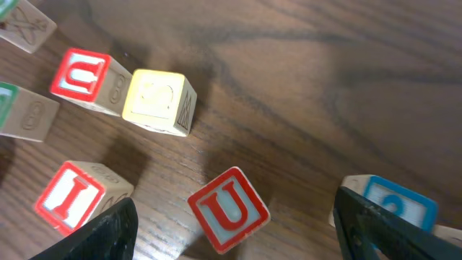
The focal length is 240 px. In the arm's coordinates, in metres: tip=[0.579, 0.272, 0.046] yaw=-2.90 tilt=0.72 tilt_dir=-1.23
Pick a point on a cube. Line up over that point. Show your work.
Cube: at (87, 188)
Going straight down, the gripper lands at: (231, 212)
Gap right in the image ≈ -0.074 m
Gap up in the image ≈ 0.011 m
Image right, in the arm's axes = (cos(yaw), sin(yaw)) = (cos(-2.90), sin(-2.90)) = (-0.971, -0.239)
Image up, in the arm's axes = (-sin(yaw), cos(yaw)) = (0.239, -0.971)
Move = gap right × image right + gap up × image up = -0.074 × (-0.971, -0.239) + 0.011 × (0.239, -0.971) = (0.074, 0.007) m
New position = tip + move = (0.579, 0.272) + (0.074, 0.007) = (0.653, 0.279) m
Length of the move = √(0.074² + 0.007²) = 0.074 m
Already lined up (within 0.02 m)? 0.074 ≥ 0.02, so no
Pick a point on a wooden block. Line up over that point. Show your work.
Wooden block: at (27, 109)
Going straight down, the gripper lands at: (231, 212)
Gap right in the image ≈ -0.129 m
Gap up in the image ≈ 0.059 m
Image right, in the arm's axes = (cos(yaw), sin(yaw)) = (cos(-2.90), sin(-2.90)) = (-0.971, -0.239)
Image up, in the arm's axes = (-sin(yaw), cos(yaw)) = (0.239, -0.971)
Move = gap right × image right + gap up × image up = -0.129 × (-0.971, -0.239) + 0.059 × (0.239, -0.971) = (0.139, -0.026) m
New position = tip + move = (0.579, 0.272) + (0.139, -0.026) = (0.718, 0.246) m
Length of the move = √(0.139² + (-0.026)²) = 0.141 m
Already lined up (within 0.02 m)? 0.141 ≥ 0.02, so no
